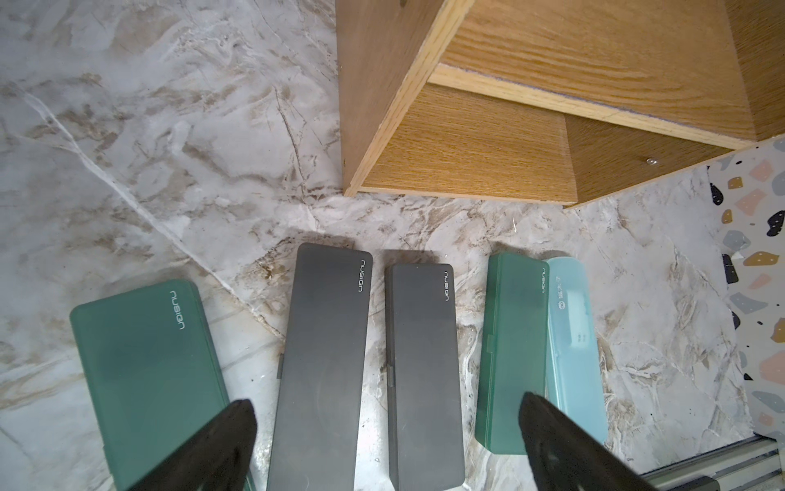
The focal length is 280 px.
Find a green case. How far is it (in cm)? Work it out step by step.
Pixel: (516, 295)
Endpoints: (481, 351), (545, 356)
Size in pixels = sqrt((545 - 481)^2 + (356 - 351)^2) = 64 px
Physical size ≈ 7.4 cm
Distance from the camera = focal length * physical size / size in pixels = 280 * 7.4 / 64 = 32.4 cm
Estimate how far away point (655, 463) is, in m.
0.383
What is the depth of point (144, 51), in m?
0.240
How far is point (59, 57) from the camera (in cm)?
22.0
